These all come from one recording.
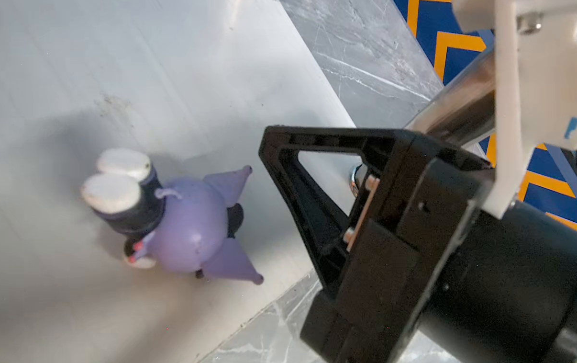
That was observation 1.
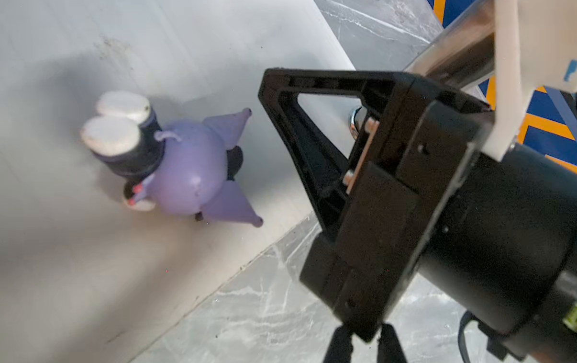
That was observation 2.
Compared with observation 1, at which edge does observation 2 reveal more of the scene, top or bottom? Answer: bottom
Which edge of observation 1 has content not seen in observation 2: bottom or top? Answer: top
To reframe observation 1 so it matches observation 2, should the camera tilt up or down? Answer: down
